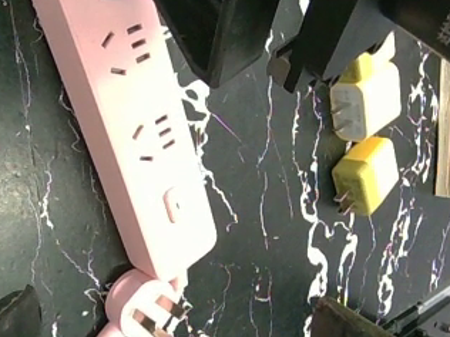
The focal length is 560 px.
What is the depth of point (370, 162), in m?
0.390
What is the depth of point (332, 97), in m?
0.380
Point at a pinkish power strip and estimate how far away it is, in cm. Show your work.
Location: (108, 47)
Edge pixels: (67, 91), (167, 53)
Apparent size = √((167 - 67)² + (91 - 53)²) = 107 px
True size ≈ 4.8 cm
Distance = focal length × true size / apparent size = 560 × 4.8 / 107 = 25.1 cm
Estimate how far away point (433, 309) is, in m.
0.584
